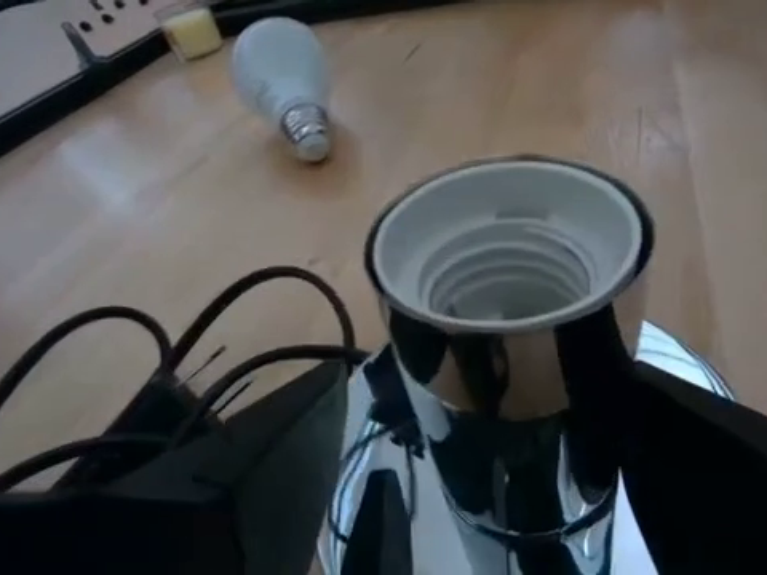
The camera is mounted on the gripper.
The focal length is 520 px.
Which gripper side, right or left, should face away from the bulb for a sideways push, as the camera sees it?
=> Right
To bring the bulb and the gripper together by moving only the bulb, which way should it go in the camera view: left or right?
=> Right
